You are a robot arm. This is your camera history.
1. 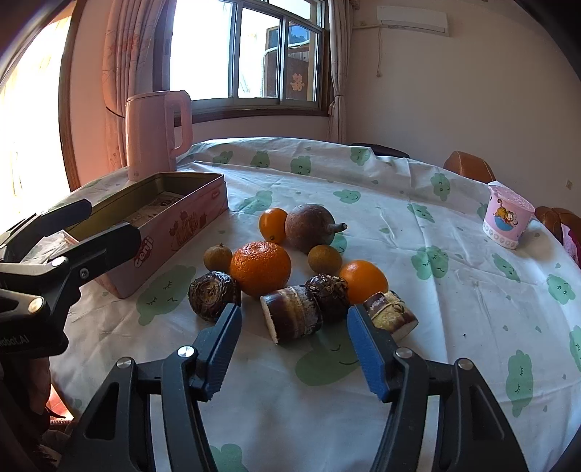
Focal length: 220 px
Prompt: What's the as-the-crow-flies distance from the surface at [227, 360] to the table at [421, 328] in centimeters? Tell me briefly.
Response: Straight line: 13.9 cm.

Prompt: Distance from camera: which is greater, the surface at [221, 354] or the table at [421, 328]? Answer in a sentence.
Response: The table at [421, 328] sits farther back.

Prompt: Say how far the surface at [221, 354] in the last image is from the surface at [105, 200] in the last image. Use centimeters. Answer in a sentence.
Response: I'd say 29.9 cm.

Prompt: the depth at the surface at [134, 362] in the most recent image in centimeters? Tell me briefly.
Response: Close to 6.1 cm.

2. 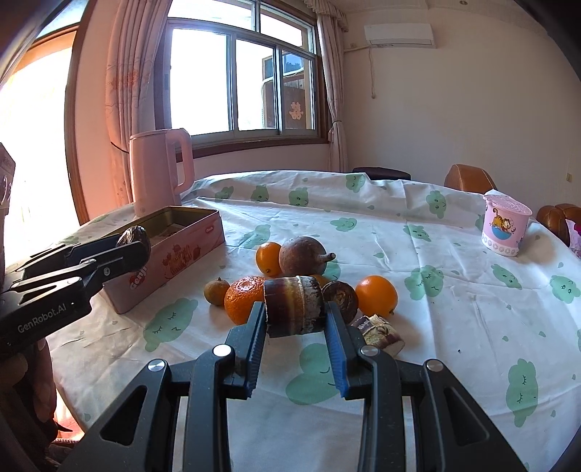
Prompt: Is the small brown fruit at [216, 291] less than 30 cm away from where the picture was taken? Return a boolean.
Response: true

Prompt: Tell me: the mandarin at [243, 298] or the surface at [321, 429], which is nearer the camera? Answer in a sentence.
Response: The surface at [321, 429] is nearer the lens.

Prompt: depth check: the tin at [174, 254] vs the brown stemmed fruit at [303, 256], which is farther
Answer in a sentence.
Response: The tin lies farther out.

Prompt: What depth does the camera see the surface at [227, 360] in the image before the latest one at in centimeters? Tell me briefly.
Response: Somewhere near 8.6 cm.

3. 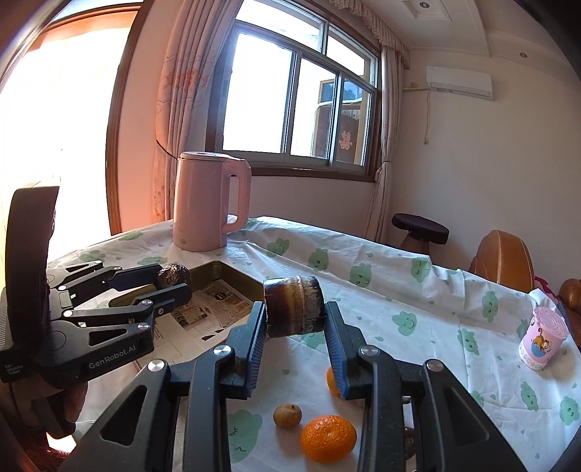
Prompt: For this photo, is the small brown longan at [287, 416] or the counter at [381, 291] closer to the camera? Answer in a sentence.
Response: The small brown longan is the nearer one.

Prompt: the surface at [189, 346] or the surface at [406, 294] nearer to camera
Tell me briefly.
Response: The surface at [189, 346], I think.

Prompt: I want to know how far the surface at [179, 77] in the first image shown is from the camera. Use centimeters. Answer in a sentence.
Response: It's 91.0 cm away.

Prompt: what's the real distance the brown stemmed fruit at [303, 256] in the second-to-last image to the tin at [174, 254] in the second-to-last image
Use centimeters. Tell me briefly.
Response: 15.7 cm

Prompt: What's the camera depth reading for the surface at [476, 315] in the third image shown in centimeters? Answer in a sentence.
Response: It's roughly 29.8 cm from the lens.

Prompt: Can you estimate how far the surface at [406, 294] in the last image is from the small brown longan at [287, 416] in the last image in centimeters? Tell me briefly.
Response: Roughly 31.0 cm in a straight line.

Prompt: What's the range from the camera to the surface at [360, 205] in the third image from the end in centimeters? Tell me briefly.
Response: Approximately 31.9 cm.

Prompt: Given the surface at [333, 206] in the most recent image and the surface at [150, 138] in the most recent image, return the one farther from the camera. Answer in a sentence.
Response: The surface at [333, 206] in the most recent image, it's more distant.

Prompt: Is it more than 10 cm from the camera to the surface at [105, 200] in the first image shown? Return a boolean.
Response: true

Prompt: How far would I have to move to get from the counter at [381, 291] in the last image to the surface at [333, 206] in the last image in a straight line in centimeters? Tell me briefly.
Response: Approximately 160.6 cm.

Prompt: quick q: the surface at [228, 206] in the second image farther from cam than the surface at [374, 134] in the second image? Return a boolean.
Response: false

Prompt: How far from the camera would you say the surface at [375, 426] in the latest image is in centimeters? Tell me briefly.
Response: Depth: 4.2 cm.

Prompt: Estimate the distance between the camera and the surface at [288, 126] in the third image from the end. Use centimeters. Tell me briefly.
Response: Maybe 171.2 cm.

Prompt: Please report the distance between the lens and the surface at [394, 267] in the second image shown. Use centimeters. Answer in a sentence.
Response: It's about 24.1 cm away.

